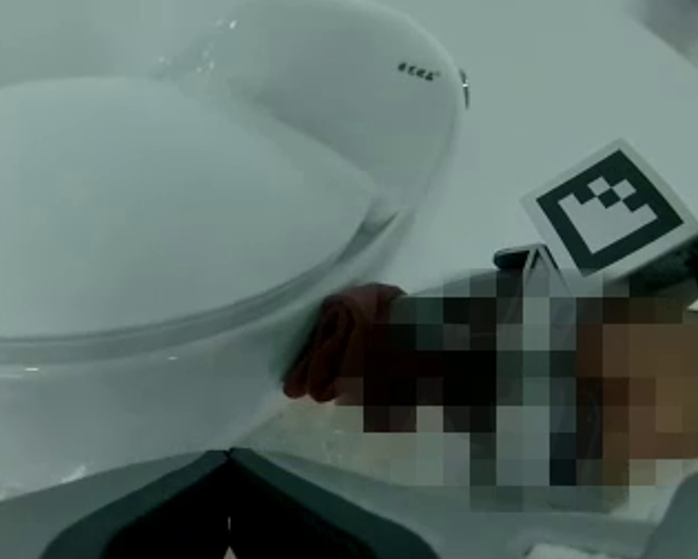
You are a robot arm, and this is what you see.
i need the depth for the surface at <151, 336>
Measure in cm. ~12.2 cm
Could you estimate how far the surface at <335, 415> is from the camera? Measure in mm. ~670 mm
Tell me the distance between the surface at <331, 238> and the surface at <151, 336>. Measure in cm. ~14.1 cm
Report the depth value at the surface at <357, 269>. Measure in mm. ~254 mm
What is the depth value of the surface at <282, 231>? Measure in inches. ~7.9 in
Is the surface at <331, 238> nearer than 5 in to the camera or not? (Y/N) N
